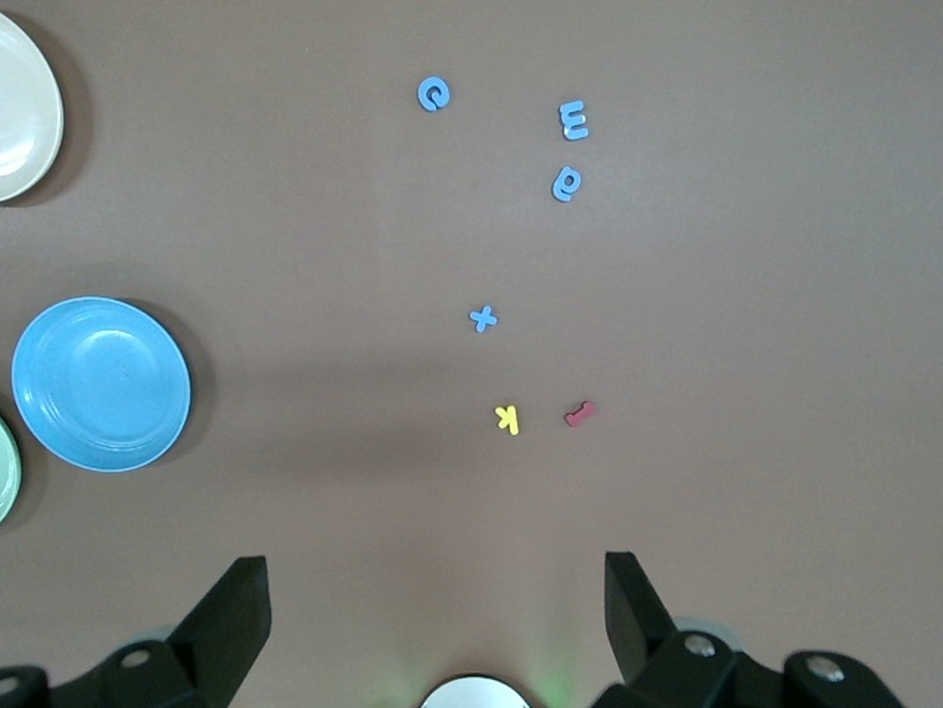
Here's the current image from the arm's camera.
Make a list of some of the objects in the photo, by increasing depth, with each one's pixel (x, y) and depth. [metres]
blue foam letter: [572, 117], 0.591 m
blue foam letter: [433, 93], 0.592 m
blue foam letter: [568, 182], 0.605 m
blue plate: [97, 381], 0.643 m

